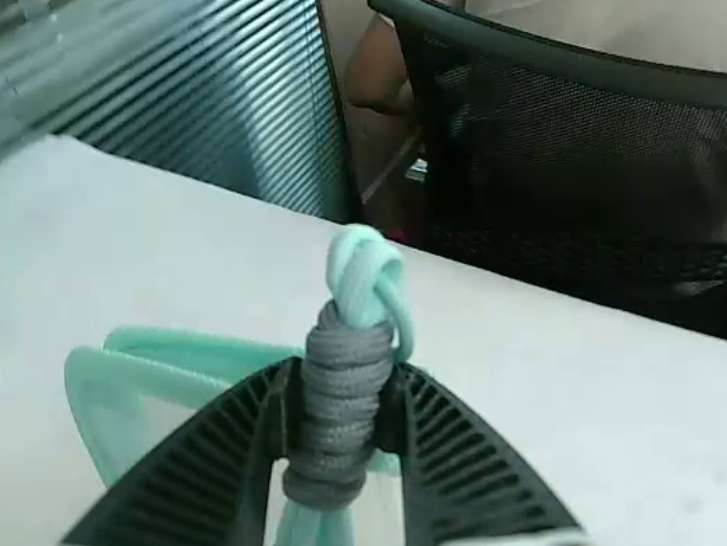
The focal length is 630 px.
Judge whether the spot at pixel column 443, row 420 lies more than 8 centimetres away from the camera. Yes
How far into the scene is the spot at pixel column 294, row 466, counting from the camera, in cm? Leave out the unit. 13.0
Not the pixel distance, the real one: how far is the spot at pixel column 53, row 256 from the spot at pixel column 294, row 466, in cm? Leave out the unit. 57.1
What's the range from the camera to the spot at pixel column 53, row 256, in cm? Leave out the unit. 61.7
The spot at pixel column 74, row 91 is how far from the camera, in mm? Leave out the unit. 785
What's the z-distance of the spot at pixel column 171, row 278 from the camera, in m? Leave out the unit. 0.585
